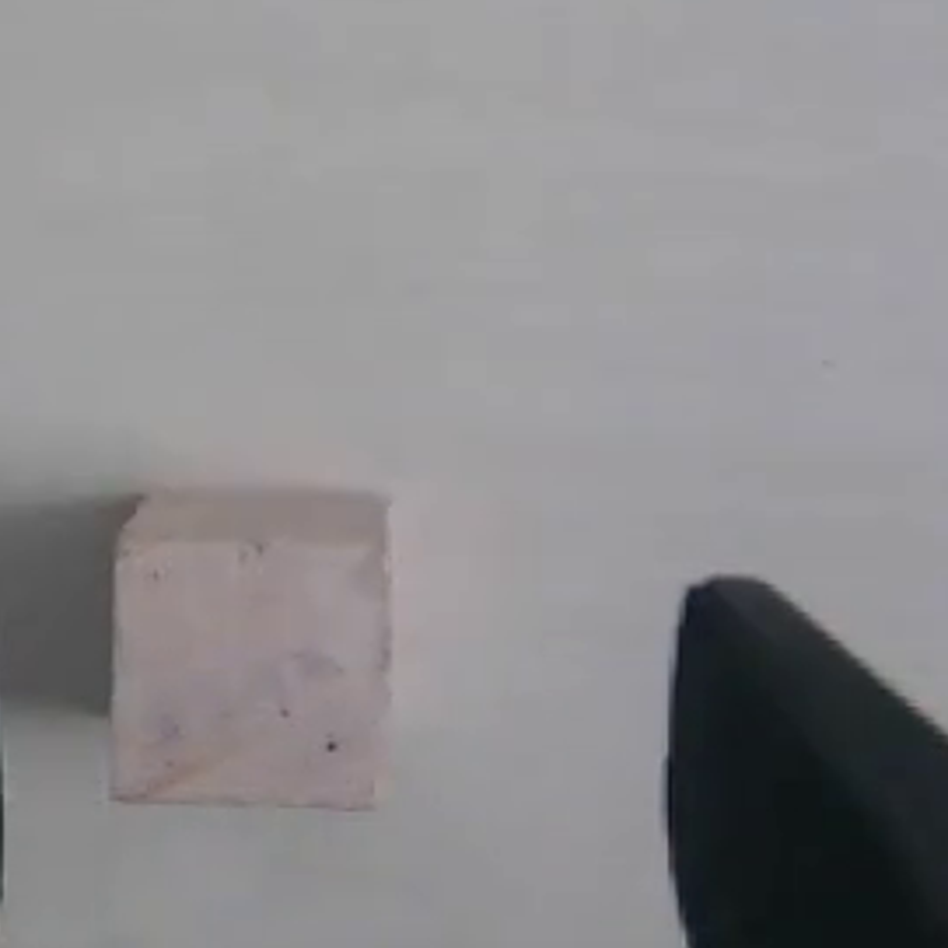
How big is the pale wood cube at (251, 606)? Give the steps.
Real span ≈ 4.8 cm
Opposite edges: (251, 491), (251, 802)
Apparent span = 802 − 491 = 311 px
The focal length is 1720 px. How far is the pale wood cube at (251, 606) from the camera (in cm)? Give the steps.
Depth = focal length × real span / apparent span = 1720 × 4.8 / 311 = 26.5 cm
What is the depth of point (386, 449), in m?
0.285
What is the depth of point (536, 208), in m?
0.284
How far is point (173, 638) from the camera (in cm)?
24.6
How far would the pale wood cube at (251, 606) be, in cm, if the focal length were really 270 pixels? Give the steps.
Depth = focal length × real span / apparent span = 270 × 4.8 / 311 = 4.2 cm
